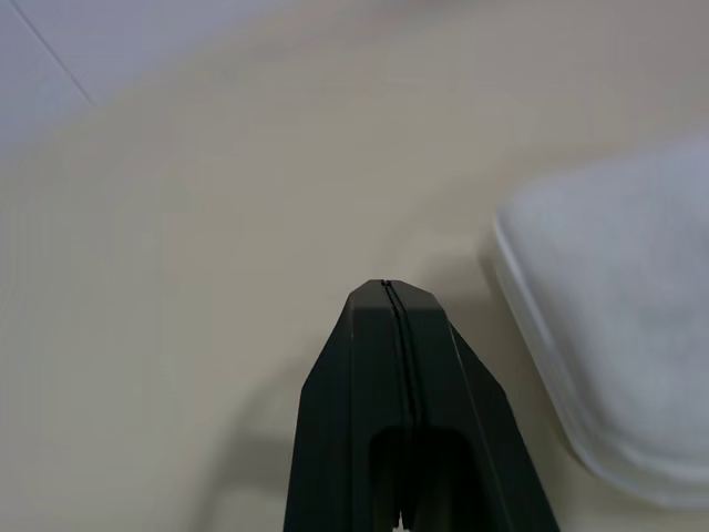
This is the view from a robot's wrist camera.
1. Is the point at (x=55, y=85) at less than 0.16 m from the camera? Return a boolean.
false
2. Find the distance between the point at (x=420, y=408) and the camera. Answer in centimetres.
6.0 cm
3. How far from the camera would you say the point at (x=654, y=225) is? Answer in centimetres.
12.6 cm
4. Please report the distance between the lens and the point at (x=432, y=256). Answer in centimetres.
15.9 cm
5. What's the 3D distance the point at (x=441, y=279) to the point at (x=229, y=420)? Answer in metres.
0.085 m
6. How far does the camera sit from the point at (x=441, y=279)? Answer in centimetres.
15.2 cm
